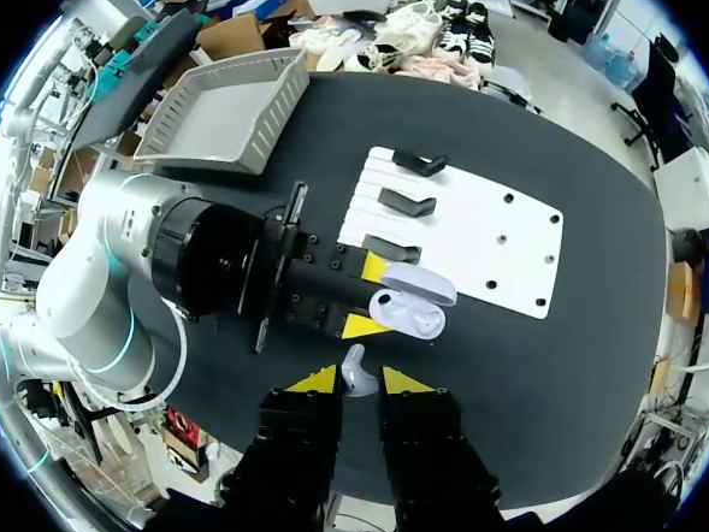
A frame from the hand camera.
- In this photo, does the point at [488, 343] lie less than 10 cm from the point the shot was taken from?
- no
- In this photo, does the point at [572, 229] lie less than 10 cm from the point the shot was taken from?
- no
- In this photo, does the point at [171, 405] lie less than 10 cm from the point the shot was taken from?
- no
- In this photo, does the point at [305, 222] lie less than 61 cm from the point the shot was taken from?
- yes
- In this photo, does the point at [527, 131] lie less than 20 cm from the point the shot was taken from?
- no
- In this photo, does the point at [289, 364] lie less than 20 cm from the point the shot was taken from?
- no
